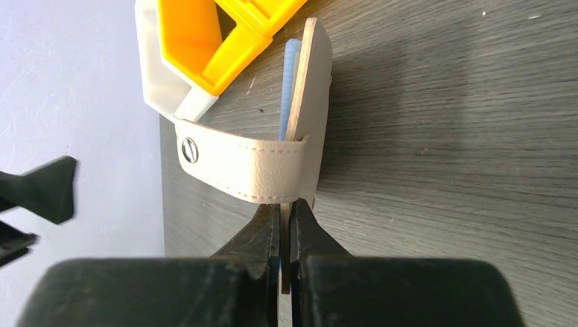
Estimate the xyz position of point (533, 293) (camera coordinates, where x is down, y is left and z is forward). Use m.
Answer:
(0.057, -0.108, 0.138)

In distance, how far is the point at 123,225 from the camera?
73.7cm

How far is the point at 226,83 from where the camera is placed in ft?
1.075

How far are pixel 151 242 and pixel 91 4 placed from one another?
0.537 meters

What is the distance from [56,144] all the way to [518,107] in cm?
77.3

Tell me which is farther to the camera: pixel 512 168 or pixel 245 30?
pixel 245 30

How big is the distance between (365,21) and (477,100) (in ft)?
0.309

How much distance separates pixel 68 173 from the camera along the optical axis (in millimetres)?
315

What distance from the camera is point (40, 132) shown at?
64.1 cm

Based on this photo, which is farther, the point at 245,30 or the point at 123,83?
the point at 123,83

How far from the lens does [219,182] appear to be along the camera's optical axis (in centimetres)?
11.3

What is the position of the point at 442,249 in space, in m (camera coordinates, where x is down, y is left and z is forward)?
(0.047, -0.084, 0.174)

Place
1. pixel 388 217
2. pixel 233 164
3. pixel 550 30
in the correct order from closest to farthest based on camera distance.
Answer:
pixel 233 164
pixel 550 30
pixel 388 217

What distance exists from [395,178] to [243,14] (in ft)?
0.538

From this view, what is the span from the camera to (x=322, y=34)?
4.91 inches

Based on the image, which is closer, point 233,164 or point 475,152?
point 233,164

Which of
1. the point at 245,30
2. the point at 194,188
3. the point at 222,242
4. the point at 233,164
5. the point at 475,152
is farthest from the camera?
the point at 194,188

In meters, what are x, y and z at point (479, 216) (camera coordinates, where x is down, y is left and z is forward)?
(0.026, -0.094, 0.157)

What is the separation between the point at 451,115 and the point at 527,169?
44 mm

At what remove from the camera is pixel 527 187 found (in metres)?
0.139

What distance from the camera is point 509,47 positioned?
143 mm

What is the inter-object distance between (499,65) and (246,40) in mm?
189

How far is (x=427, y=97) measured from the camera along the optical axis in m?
0.177
